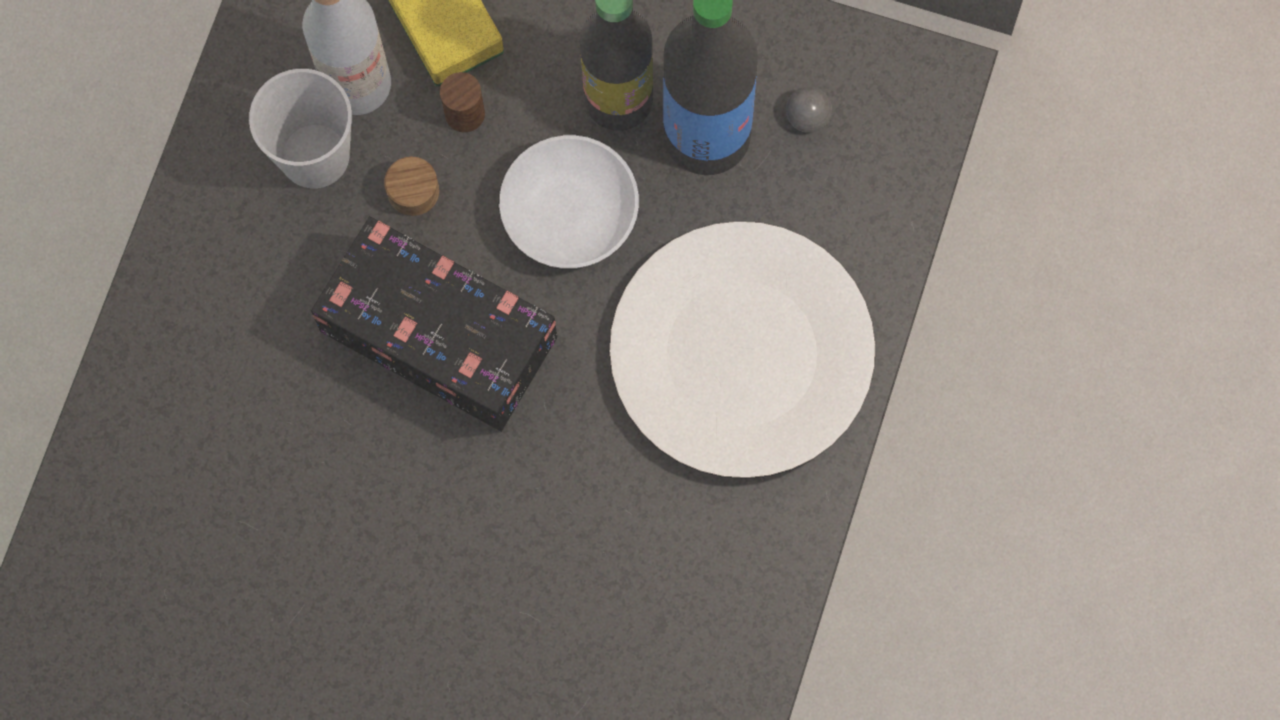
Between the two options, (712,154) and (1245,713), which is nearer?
(712,154)

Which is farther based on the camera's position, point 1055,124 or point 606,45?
point 1055,124

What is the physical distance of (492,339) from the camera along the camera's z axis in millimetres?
2282

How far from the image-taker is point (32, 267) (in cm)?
307.5

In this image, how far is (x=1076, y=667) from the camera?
2.949m

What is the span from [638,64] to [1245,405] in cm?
104.8

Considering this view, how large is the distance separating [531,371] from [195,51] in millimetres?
989

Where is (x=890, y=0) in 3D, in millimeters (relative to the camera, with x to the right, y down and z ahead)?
(286, -410, 3148)

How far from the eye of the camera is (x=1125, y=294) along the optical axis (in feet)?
10.024

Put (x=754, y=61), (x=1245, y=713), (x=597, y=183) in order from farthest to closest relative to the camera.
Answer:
(x=1245, y=713) > (x=597, y=183) > (x=754, y=61)

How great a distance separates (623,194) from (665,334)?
0.418ft

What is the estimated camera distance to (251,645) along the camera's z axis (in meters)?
2.287

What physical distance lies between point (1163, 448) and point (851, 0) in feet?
2.035

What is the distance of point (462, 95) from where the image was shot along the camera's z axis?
2351 mm

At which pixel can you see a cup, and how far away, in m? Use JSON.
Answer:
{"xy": [303, 126], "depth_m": 2.398}

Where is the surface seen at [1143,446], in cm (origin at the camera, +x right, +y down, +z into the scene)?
(54.9, 9.4, 301.1)

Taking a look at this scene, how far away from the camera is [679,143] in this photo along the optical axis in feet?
7.662

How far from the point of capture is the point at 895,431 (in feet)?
9.900
